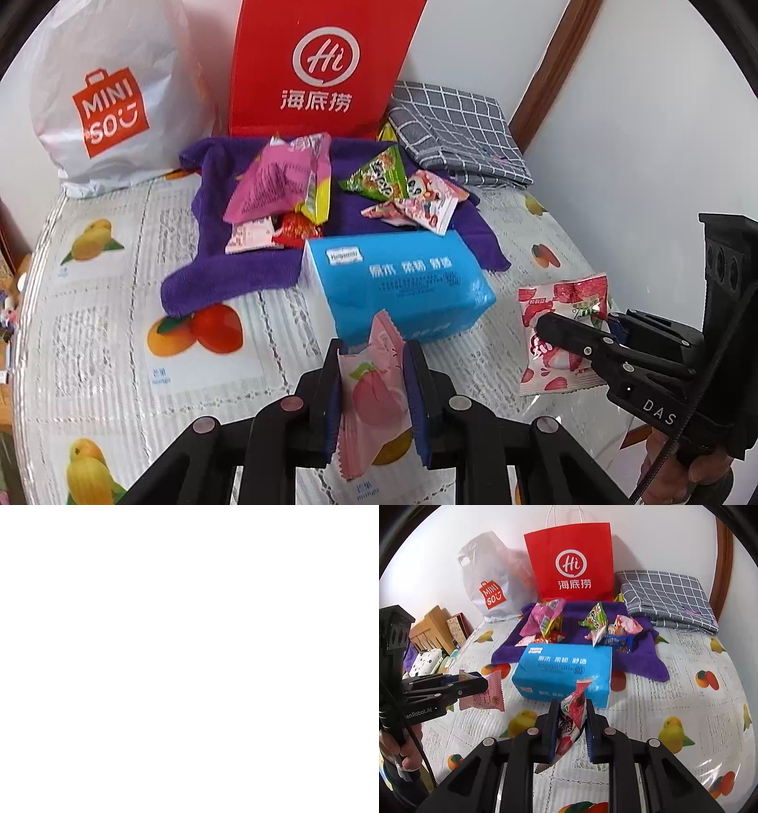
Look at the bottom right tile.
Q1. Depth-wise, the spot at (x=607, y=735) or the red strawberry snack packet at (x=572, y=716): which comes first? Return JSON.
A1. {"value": "spot at (x=607, y=735)"}

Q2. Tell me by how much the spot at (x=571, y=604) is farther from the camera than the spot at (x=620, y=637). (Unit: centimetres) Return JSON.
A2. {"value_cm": 12.5}

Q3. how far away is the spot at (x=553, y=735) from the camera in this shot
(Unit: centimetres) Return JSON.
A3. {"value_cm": 8.1}

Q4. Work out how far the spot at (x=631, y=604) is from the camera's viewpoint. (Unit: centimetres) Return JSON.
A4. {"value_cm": 32.3}

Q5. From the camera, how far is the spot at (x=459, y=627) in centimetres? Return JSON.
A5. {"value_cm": 64.7}

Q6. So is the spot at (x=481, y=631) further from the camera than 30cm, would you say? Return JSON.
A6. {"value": true}

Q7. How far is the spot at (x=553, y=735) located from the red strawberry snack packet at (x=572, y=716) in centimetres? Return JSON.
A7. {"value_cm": 2.3}

